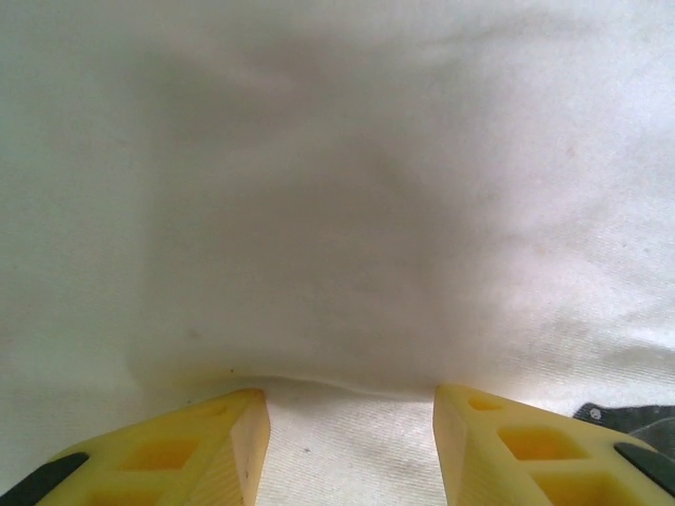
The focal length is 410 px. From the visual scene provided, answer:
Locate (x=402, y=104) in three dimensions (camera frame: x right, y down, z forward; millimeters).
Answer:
(13, -33, 90)

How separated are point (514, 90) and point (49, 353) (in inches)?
4.59

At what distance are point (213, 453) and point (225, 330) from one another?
0.100 ft

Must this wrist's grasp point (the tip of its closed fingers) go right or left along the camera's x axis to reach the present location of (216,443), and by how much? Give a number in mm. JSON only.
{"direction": "left", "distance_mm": 22}

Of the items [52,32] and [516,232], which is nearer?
[52,32]

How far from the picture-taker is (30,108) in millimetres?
78

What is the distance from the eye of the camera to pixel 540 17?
0.303 feet

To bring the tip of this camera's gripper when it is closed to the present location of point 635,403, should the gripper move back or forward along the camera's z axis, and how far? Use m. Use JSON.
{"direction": "forward", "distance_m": 0.018}

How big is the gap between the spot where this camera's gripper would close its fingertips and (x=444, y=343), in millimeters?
27

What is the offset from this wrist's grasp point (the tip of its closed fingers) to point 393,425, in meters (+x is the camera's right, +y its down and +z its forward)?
(0.011, 0.008, 0.007)

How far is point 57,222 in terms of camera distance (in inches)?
3.22

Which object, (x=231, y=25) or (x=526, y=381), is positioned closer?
(x=231, y=25)

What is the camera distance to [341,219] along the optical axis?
91 mm

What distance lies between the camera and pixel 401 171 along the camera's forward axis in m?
0.092

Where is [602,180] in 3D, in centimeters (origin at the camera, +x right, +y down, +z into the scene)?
(6.5, -1.8, 10.1)

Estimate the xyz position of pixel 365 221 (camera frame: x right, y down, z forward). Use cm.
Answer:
(0.5, -0.7, 9.2)

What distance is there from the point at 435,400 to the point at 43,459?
0.086 metres

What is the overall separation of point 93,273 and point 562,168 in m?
0.108

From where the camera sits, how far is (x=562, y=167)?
3.87 inches

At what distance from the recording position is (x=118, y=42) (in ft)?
0.260

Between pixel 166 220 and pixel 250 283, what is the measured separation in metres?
0.022

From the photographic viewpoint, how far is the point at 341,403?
9.7 centimetres

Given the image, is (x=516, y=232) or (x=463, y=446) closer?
(x=463, y=446)

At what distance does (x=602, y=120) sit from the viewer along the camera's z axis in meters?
0.098
